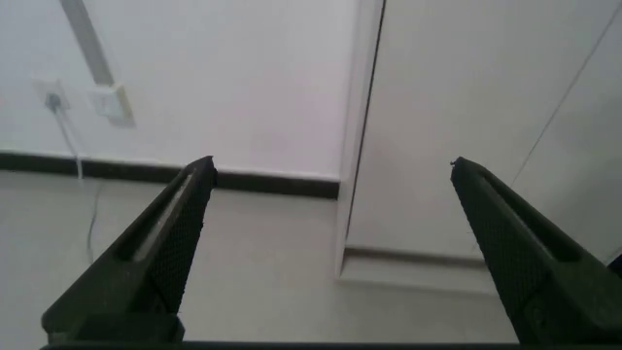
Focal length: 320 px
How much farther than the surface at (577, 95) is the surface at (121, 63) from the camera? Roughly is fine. It's 226mm deeper.
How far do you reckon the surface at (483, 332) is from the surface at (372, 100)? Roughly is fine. 416mm
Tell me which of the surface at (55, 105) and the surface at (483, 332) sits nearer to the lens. Should be the surface at (483, 332).
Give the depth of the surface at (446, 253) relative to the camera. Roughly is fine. Its depth is about 476mm.
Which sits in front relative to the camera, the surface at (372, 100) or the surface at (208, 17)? It looks like the surface at (372, 100) is nearer.
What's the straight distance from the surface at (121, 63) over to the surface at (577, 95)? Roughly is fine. Estimated: 631mm.
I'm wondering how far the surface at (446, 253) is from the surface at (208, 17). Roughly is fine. The distance is about 507mm.
